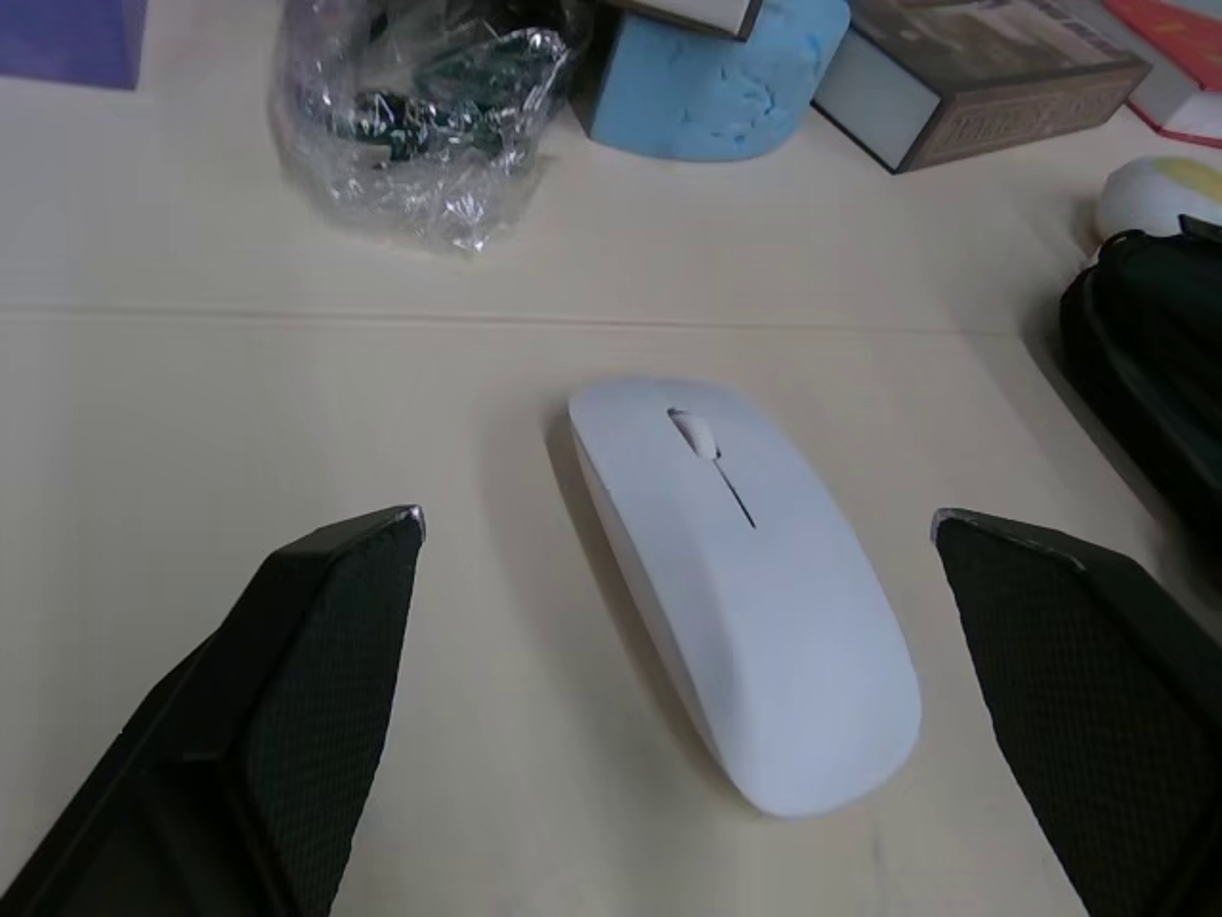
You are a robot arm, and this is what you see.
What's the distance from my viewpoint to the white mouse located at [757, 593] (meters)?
0.169 m
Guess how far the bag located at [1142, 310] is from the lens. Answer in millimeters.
279 mm
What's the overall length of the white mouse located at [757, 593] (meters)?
0.115 m
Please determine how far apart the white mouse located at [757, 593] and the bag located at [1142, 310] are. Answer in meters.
0.218 m
